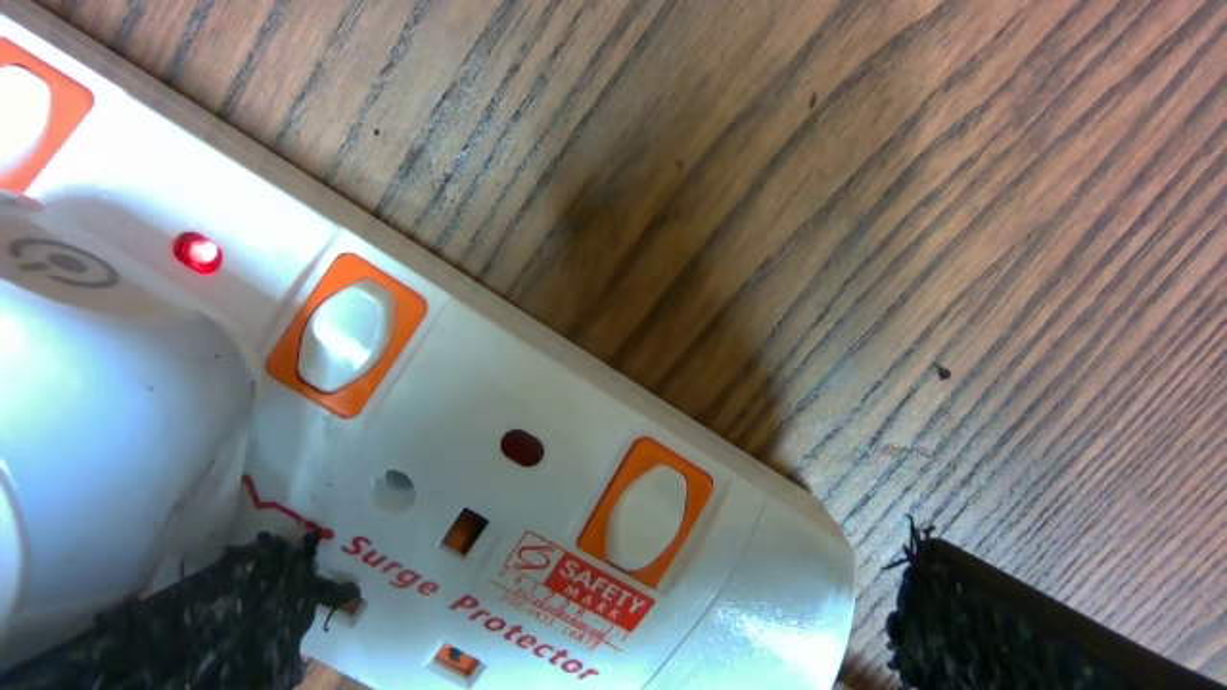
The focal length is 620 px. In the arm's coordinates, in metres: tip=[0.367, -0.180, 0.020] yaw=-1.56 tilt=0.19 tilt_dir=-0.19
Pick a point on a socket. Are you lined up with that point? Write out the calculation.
Socket: at (497, 478)
Going straight down, the gripper lands at: (605, 545)
Offset right in the image ≈ -0.018 m
Offset up in the image ≈ 0.011 m
Image right, in the arm's axes = (cos(yaw), sin(yaw)) = (cos(-1.56), sin(-1.56)) = (0.011, -1.000)
Image up, in the arm's axes = (-sin(yaw), cos(yaw)) = (1.000, 0.011)
Move = offset right × image right + offset up × image up = -0.018 × (0.011, -1.000) + 0.011 × (1.000, 0.011) = (0.011, 0.018) m
Target = tip + move = (0.367, -0.180) + (0.011, 0.018) = (0.378, -0.162) m
Length of the move = √(0.011² + 0.018²) = 0.021 m
Lined up (within 0.02 m)? 0.021 ≥ 0.02, so no
